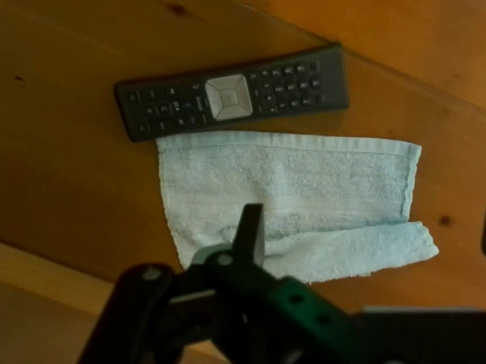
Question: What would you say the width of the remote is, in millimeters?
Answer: 46

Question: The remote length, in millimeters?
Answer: 188

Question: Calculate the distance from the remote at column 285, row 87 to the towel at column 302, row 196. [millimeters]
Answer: 109

